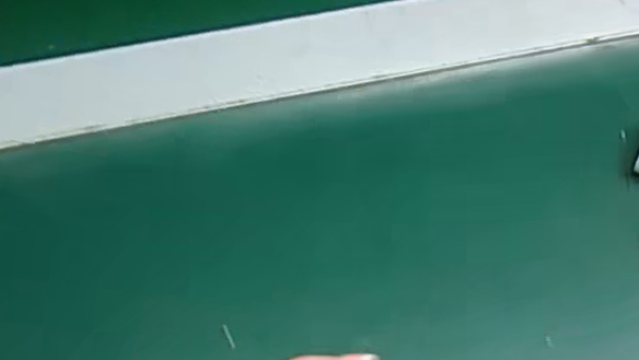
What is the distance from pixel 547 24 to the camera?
39.0 cm

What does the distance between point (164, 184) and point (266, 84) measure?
72 millimetres

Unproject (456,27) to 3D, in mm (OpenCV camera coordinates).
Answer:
(74, -81, 398)

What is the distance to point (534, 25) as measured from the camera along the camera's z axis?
39.2cm

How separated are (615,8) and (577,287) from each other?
0.532 ft

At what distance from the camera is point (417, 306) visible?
13.19 inches

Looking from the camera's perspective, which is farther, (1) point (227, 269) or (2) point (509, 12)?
(2) point (509, 12)

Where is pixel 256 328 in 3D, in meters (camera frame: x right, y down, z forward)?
(-0.027, 0.067, 0.342)

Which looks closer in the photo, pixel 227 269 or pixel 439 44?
pixel 227 269

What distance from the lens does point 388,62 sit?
15.54 inches

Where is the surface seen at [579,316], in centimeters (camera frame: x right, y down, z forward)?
(11.5, 6.0, 31.3)

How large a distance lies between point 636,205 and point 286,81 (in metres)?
0.187

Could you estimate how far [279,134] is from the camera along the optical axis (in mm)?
380

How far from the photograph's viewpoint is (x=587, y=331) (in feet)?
1.015

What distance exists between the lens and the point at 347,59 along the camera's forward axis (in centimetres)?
39.9

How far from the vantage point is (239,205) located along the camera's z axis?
37.2 centimetres

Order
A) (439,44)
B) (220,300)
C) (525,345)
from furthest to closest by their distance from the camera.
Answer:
(439,44) → (220,300) → (525,345)

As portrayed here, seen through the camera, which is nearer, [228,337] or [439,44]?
[228,337]

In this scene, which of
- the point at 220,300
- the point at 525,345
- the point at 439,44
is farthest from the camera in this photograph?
the point at 439,44

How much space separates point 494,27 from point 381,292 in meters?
0.157

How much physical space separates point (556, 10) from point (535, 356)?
0.625ft

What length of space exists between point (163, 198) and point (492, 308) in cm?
16.5

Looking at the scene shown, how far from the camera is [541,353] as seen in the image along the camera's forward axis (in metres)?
0.311
